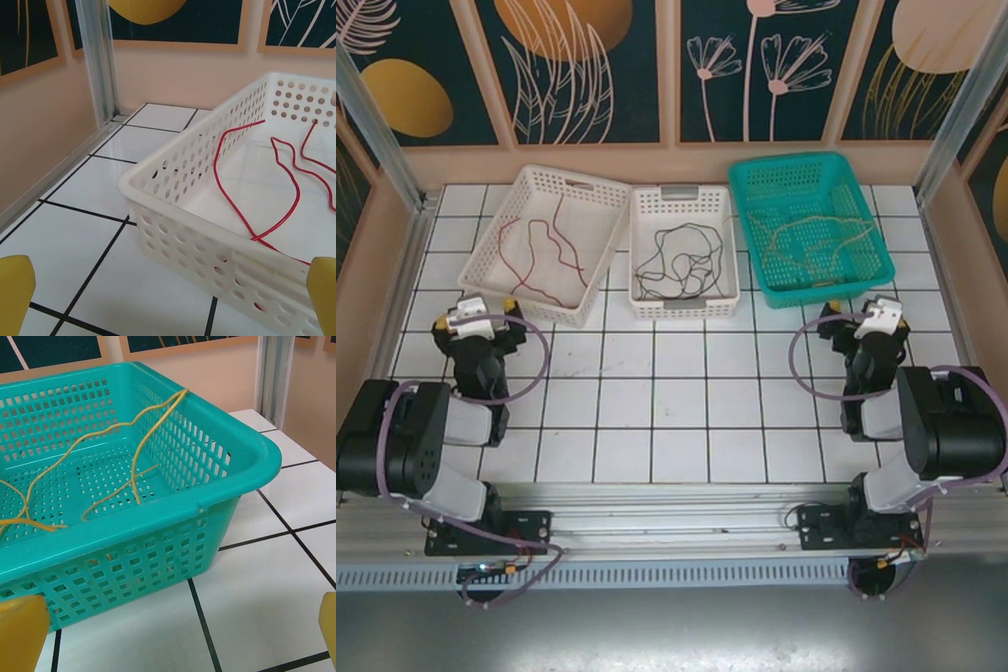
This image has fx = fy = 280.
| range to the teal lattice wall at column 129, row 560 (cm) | 16 |
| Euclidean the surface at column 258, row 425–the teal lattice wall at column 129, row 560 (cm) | 35 |
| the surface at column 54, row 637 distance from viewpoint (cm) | 19 |
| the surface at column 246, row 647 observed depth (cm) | 17 |
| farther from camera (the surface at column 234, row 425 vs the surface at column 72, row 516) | surface at column 72, row 516 |
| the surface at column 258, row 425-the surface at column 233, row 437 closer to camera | surface at column 233, row 437 |
